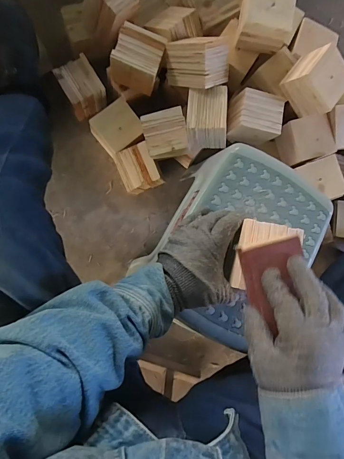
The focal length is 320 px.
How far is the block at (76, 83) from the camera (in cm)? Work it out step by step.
Opposite edges: (67, 62), (97, 113)
Physical size ~ 13.8 cm
Apparent size = sqrt((97 - 67)**2 + (113 - 62)**2) = 59 px
Distance from the camera = focal length * physical size / apparent size = 320 * 13.8 / 59 = 74.8 cm
